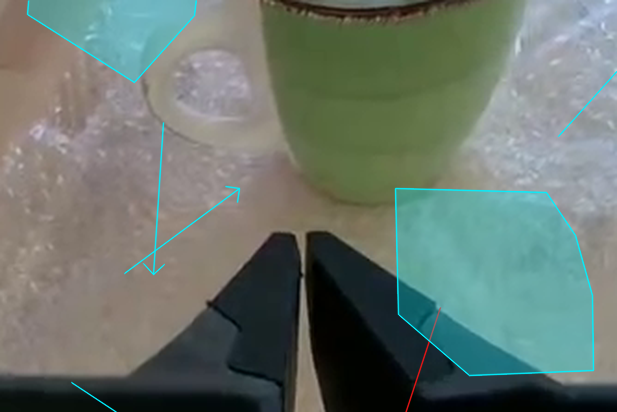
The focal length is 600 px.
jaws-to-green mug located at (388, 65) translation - right 1 inch, up 1 inch, forward 2 inches
